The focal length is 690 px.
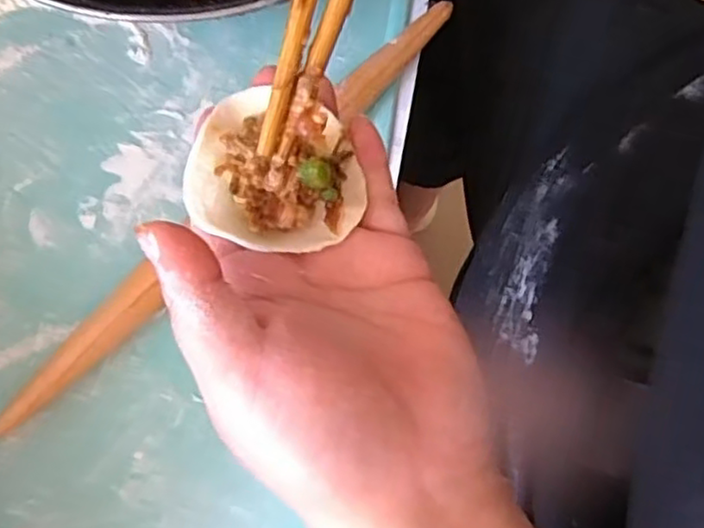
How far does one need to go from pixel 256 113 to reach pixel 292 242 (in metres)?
0.047

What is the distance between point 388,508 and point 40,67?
1.125 ft

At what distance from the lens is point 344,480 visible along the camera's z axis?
0.179 metres

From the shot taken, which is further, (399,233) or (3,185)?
(3,185)

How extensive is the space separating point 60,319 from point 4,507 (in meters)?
0.097

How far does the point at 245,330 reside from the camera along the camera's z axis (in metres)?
0.186

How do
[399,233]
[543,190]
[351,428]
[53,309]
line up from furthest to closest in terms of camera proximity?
[53,309]
[543,190]
[399,233]
[351,428]

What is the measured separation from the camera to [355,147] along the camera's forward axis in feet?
0.767

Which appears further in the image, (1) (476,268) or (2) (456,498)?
(1) (476,268)

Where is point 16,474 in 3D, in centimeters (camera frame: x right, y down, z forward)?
(-17.1, 10.7, 37.3)

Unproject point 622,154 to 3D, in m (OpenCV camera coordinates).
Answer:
(0.131, -0.054, 0.325)

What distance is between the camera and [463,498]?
19.3 centimetres

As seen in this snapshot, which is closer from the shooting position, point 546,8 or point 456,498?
point 456,498

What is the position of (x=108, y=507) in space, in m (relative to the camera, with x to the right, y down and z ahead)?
(-0.123, 0.123, 0.369)

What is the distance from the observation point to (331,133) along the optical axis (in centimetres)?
23.1

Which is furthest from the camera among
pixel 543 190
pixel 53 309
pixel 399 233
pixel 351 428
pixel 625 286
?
pixel 53 309

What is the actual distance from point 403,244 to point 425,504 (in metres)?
0.081

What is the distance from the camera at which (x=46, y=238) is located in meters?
0.390

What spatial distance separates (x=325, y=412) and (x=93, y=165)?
0.902 feet

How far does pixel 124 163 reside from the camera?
0.394m

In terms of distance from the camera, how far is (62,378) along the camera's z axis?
0.359 metres

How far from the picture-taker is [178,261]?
0.622 ft

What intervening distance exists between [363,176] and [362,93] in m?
0.152
